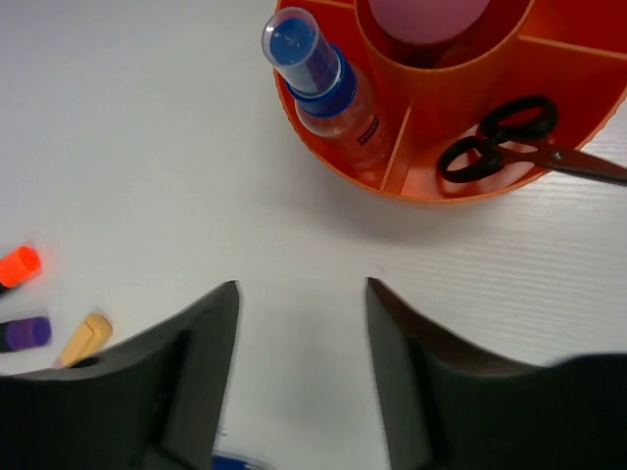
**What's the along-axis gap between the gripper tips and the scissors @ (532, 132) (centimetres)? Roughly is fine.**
6

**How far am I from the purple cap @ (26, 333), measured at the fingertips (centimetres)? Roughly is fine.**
30

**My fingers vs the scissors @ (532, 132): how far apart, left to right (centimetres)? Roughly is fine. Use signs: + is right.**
10

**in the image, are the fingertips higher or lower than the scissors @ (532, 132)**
lower

